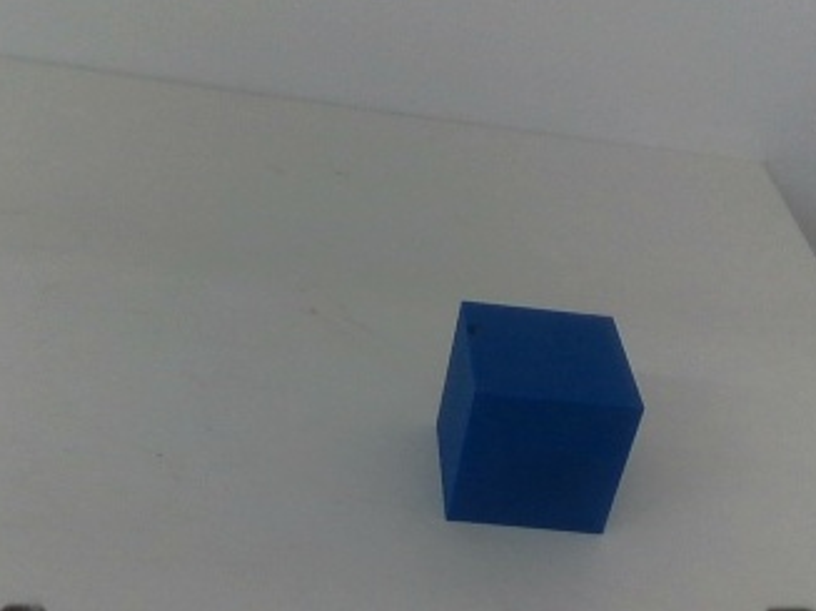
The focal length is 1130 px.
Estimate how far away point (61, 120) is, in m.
0.558
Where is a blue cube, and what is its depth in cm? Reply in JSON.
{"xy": [542, 407], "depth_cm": 33.0}
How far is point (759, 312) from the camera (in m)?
0.500
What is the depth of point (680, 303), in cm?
49.6
